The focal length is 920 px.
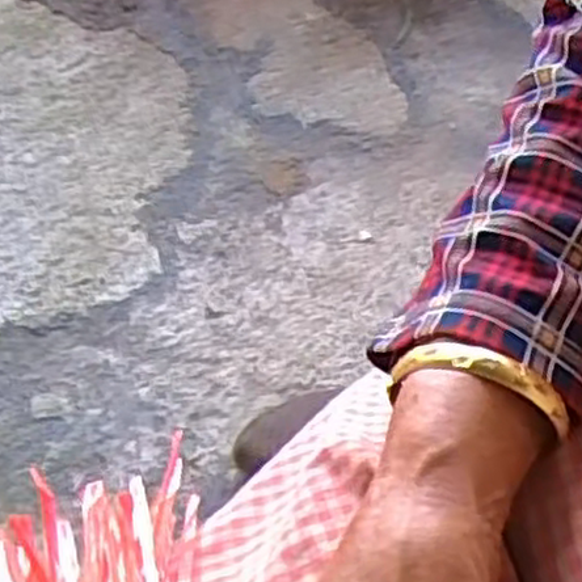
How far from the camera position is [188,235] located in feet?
2.854

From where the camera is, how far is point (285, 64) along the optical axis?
3.120 ft

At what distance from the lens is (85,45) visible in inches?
38.60

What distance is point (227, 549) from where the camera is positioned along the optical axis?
1.284 ft

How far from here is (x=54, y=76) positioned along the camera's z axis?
970 mm

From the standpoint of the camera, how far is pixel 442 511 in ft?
0.879

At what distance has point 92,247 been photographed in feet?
2.862

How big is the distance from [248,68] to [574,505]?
72.7 cm

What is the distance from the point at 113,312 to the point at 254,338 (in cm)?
12.7

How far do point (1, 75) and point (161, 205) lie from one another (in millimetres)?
236

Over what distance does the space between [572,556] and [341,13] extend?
0.777m

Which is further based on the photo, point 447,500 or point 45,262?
point 45,262

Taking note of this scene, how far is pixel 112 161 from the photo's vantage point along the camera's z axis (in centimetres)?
91.3

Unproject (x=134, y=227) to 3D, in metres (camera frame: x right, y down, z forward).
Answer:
(-0.143, -0.060, 0.879)

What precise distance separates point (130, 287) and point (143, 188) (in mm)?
108

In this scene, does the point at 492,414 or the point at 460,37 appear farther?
the point at 460,37

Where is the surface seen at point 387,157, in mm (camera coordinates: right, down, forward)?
(96, -131, 898)

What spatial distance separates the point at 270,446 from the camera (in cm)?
73.4

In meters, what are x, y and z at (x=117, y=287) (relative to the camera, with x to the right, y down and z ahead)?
(-0.152, -0.004, 0.849)

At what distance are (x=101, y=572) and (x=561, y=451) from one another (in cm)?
19.2
